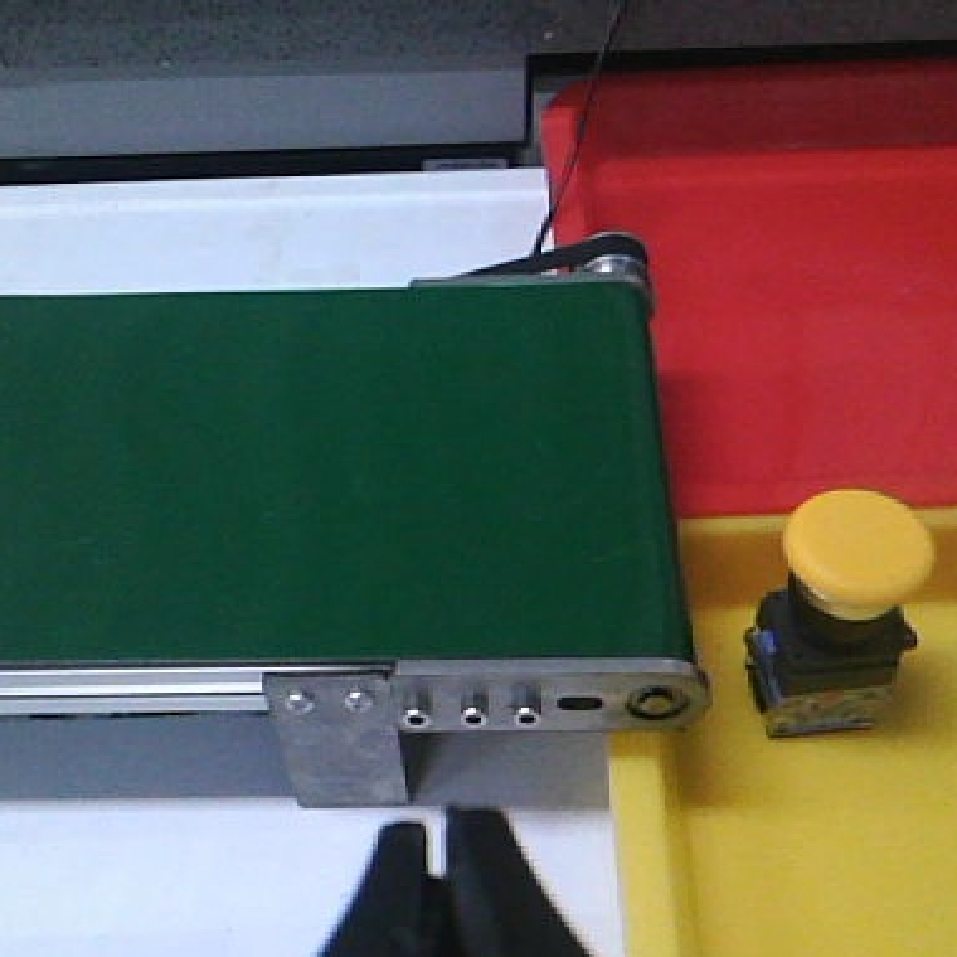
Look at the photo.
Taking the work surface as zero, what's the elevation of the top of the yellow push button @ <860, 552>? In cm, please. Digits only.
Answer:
7.8
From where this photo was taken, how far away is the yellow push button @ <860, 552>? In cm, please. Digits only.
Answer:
32.0
